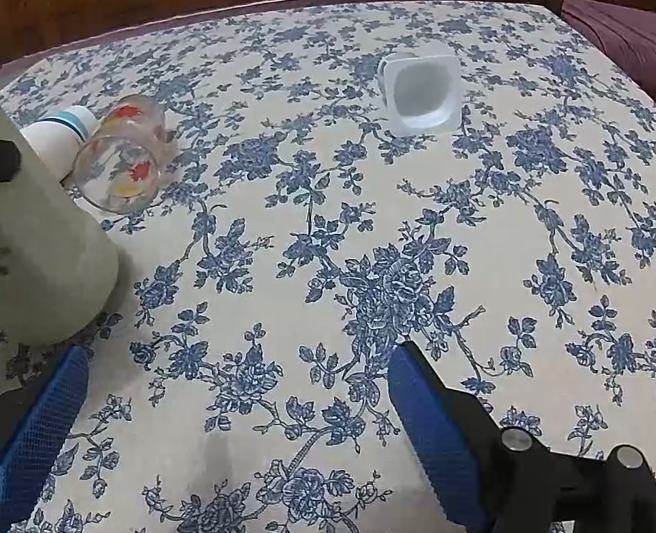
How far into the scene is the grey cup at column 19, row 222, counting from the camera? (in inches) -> 6.5 inches
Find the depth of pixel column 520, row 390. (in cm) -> 18.9 centimeters
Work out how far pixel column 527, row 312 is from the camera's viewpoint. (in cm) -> 21.8 centimeters
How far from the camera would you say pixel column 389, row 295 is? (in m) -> 0.234 meters
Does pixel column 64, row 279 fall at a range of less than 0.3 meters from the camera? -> yes
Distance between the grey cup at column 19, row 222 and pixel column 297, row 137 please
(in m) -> 0.234 meters
